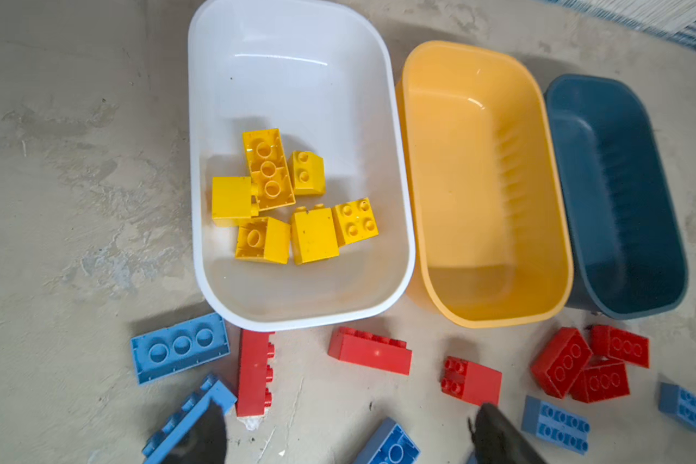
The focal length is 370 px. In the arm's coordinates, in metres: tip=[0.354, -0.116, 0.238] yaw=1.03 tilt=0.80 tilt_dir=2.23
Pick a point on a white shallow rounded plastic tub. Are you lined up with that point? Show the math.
White shallow rounded plastic tub: at (300, 36)
Where the gripper would land, going straight down: (264, 353)
Error right in the picture ~ 0.017 m
Error up in the picture ~ 0.260 m
Picture right, in the arm's axes = (cos(yaw), sin(yaw)) = (cos(1.03), sin(1.03)) = (0.515, 0.857)
Picture up, in the arm's axes = (-sin(yaw), cos(yaw)) = (-0.857, 0.515)
Move = error right * picture right + error up * picture up = 0.017 * (0.515, 0.857) + 0.260 * (-0.857, 0.515) = (-0.214, 0.148) m
Goal = tip + move = (0.354, -0.116) + (-0.214, 0.148) = (0.140, 0.032) m
Distance to move = sqrt((-0.214)**2 + 0.148**2) = 0.260 m
Lined up (within 0.02 m)? 0.260 >= 0.02, so no
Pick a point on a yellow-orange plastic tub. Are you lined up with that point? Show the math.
Yellow-orange plastic tub: at (481, 178)
Where the gripper would land, going straight down: (264, 353)
Error right in the picture ~ 0.223 m
Error up in the picture ~ 0.159 m
Picture right, in the arm's axes = (cos(yaw), sin(yaw)) = (cos(1.03), sin(1.03)) = (0.515, 0.857)
Picture up, in the arm's axes = (-sin(yaw), cos(yaw)) = (-0.857, 0.515)
Move = error right * picture right + error up * picture up = 0.223 * (0.515, 0.857) + 0.159 * (-0.857, 0.515) = (-0.021, 0.273) m
Goal = tip + move = (0.354, -0.116) + (-0.021, 0.273) = (0.333, 0.157) m
Distance to move = sqrt((-0.021)**2 + 0.273**2) = 0.274 m
Lined up (within 0.02 m)? 0.274 >= 0.02, so no
